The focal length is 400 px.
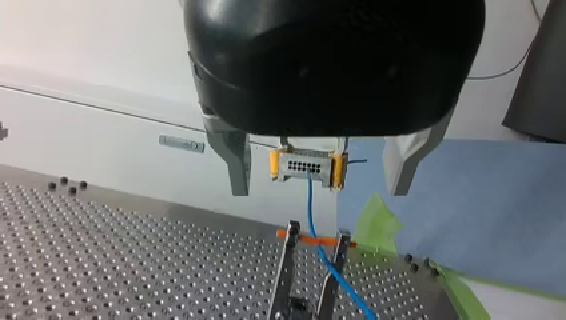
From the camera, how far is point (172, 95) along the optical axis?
49.98 inches

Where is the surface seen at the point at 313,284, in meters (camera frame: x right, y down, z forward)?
(0.030, 0.131, 0.476)

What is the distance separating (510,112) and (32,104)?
1.309 m

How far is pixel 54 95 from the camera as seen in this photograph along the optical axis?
1.046 meters

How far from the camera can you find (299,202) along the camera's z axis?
3.520 feet

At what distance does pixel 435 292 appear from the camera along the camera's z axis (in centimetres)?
52.8

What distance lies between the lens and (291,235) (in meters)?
0.194

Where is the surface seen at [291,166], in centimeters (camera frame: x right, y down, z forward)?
(0.3, -0.6, 33.5)

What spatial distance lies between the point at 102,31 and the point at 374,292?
1150mm

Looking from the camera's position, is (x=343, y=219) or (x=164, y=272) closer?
(x=164, y=272)

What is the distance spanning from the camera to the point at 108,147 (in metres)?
1.066

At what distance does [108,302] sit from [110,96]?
2.950 ft

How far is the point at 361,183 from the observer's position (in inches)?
37.03

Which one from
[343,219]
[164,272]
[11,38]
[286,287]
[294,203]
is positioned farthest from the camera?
[11,38]

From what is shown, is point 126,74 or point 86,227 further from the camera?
point 126,74

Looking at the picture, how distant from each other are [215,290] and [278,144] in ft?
2.133

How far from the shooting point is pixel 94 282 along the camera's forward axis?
0.393 metres

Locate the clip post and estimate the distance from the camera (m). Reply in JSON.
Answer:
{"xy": [289, 267], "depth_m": 0.197}
